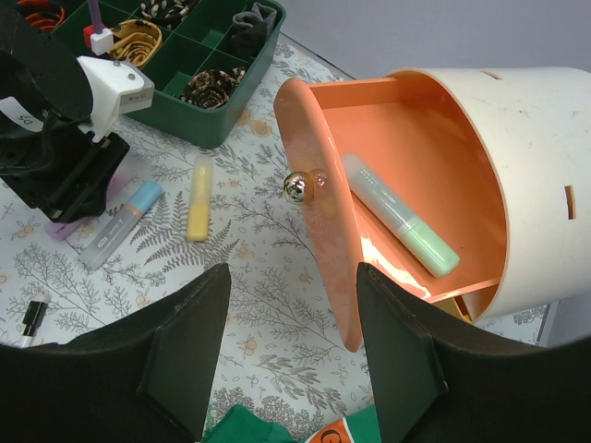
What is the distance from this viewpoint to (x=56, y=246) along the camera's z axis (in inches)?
15.55

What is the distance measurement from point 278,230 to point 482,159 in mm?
241

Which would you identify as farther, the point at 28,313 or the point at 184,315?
the point at 28,313

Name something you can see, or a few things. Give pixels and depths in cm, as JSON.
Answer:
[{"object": "white round organizer", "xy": [526, 157], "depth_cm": 23.1}, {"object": "green highlighter", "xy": [402, 217], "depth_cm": 26.3}]

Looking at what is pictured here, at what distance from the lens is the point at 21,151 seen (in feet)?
0.902

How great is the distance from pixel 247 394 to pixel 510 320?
34.1 cm

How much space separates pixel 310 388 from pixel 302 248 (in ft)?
0.522

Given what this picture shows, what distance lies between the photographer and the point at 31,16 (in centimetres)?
45.8

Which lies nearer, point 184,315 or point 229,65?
point 184,315

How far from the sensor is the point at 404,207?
0.268 m

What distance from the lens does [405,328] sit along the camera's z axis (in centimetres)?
8.2

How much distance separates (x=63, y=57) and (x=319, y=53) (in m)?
0.480

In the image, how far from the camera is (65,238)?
0.400m

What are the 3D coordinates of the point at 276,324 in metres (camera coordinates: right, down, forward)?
(-0.022, 0.110, 0.405)

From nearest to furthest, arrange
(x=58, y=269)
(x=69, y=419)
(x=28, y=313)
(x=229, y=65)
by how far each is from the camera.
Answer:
(x=69, y=419) → (x=28, y=313) → (x=58, y=269) → (x=229, y=65)

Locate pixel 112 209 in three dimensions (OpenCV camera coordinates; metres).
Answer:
(-0.217, -0.020, 0.426)

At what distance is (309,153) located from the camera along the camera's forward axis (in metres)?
0.235

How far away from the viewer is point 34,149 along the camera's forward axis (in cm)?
27.9
